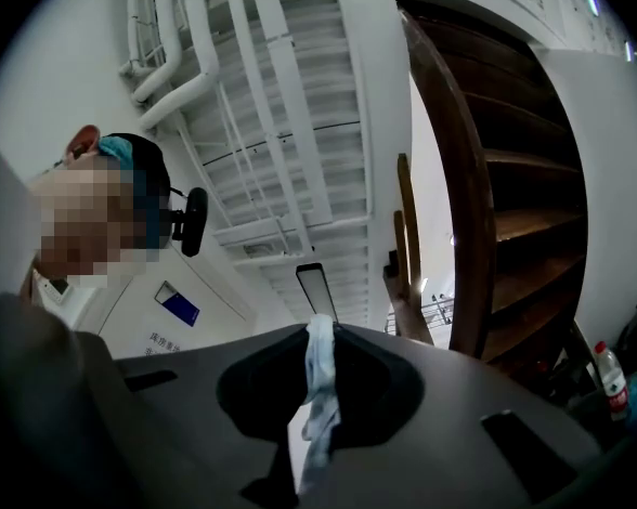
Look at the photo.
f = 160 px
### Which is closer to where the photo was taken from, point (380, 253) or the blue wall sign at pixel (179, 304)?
The blue wall sign at pixel (179, 304) is nearer.

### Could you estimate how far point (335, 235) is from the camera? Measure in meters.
Estimated at 1.425 meters.

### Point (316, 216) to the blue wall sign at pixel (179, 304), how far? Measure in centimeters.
I'd say 93.9 centimeters.

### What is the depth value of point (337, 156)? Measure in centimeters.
About 96.8 centimeters.

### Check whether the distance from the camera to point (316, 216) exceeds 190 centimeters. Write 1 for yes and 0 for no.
0

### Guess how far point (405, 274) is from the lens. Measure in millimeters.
Approximately 1046 millimeters.

